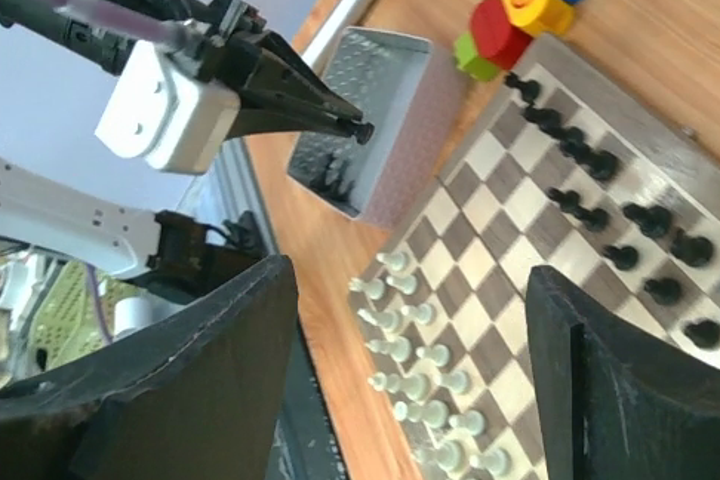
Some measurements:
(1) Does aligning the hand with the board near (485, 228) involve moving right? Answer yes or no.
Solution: Yes
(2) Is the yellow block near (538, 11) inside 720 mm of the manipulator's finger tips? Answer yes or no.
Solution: Yes
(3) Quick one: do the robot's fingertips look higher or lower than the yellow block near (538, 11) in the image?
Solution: Lower
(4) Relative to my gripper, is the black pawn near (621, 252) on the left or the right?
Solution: right
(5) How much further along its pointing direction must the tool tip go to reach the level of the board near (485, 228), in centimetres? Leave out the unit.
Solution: 19.9
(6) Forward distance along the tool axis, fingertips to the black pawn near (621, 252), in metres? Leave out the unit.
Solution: 0.130
